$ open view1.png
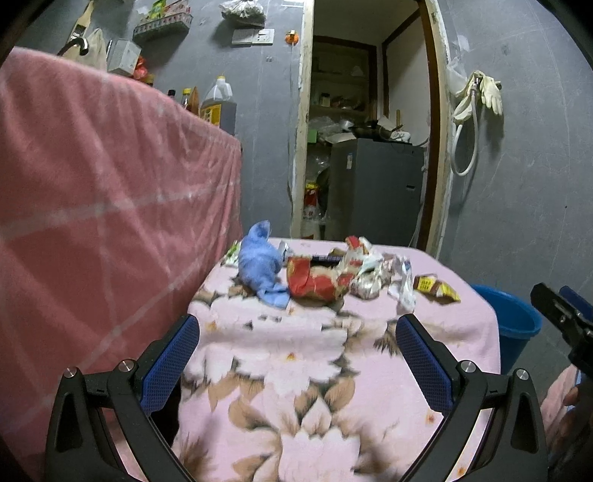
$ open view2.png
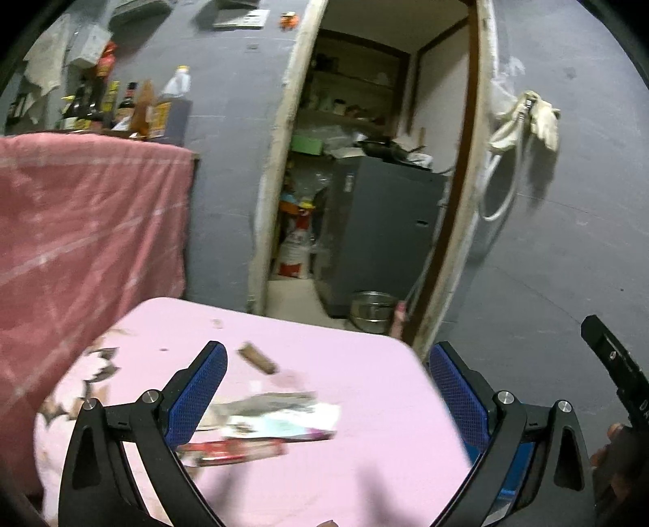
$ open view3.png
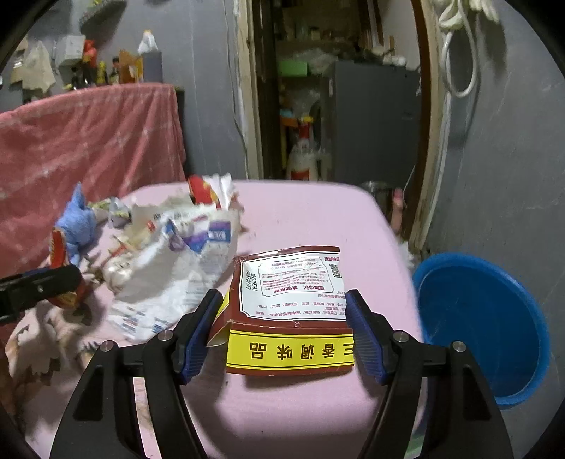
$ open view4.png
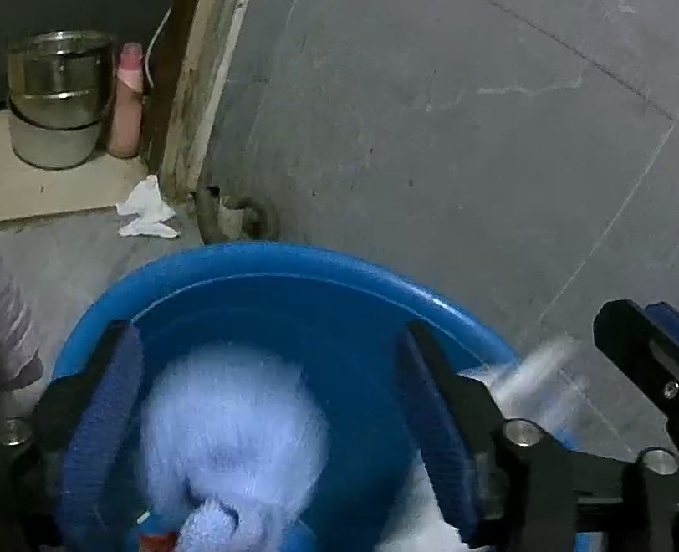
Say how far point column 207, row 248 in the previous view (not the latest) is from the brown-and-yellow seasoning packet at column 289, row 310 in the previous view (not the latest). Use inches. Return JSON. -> {"value_in": 3.2}
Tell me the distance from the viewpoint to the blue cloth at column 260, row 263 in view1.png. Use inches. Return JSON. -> {"value_in": 11.6}
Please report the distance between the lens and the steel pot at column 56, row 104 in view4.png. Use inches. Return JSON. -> {"value_in": 30.0}
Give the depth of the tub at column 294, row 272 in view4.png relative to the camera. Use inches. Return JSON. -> {"value_in": 12.4}
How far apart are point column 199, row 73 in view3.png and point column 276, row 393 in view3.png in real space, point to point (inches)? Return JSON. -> {"value_in": 33.3}
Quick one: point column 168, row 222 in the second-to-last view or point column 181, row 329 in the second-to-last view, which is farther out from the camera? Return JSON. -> {"value": "point column 168, row 222 in the second-to-last view"}
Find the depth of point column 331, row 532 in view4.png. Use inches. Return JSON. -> {"value_in": 16.8}
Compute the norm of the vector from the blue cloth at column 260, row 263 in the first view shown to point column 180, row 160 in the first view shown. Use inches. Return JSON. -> {"value_in": 7.2}
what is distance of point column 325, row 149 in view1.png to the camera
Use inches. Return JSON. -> {"value_in": 78.3}
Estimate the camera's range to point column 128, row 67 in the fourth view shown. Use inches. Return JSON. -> {"value_in": 33.6}
